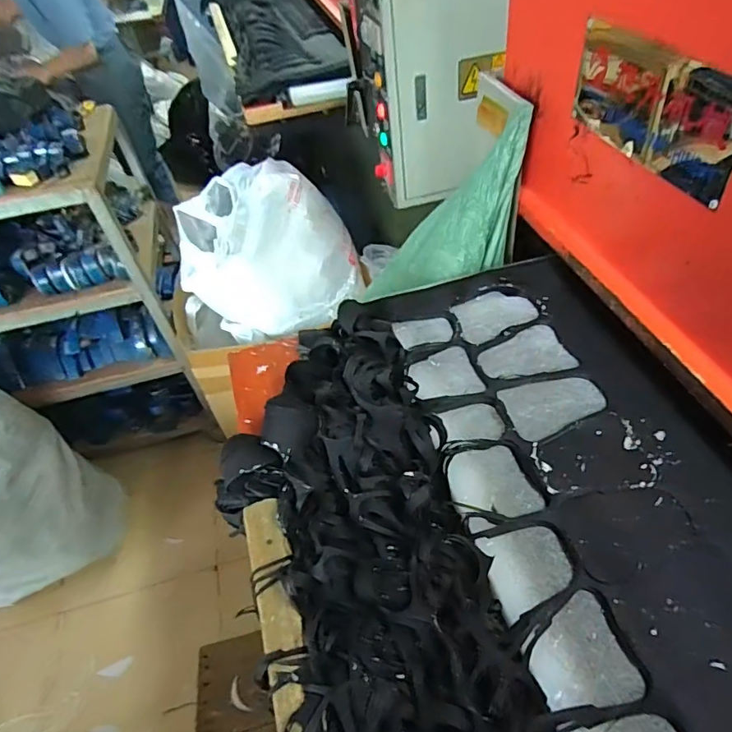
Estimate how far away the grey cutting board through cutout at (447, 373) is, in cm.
66.1
